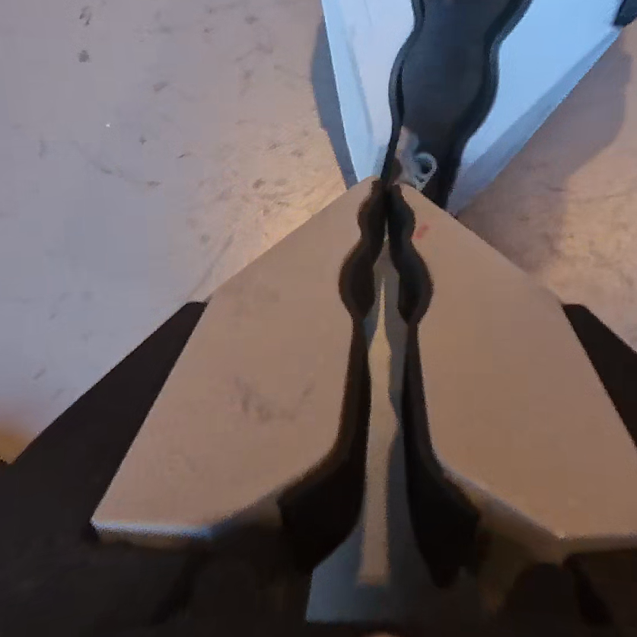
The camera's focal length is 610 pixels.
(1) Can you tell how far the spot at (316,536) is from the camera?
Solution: 77 millimetres
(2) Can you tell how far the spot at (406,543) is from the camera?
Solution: 160 millimetres
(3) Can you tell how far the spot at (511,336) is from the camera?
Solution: 88 millimetres
